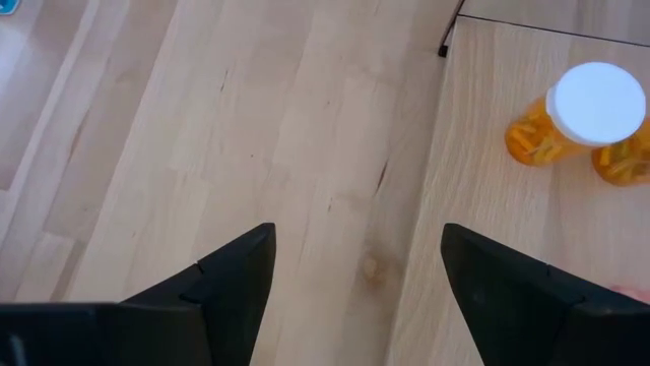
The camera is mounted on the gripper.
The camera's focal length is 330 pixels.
[INFO] true width of the white cap (mm): 45
